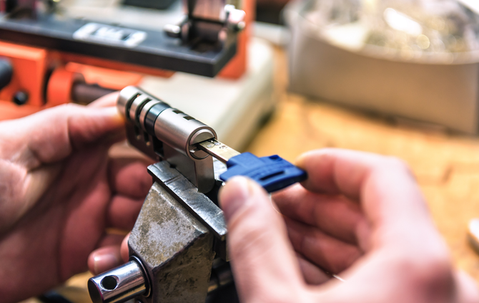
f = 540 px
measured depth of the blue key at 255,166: 207 millimeters
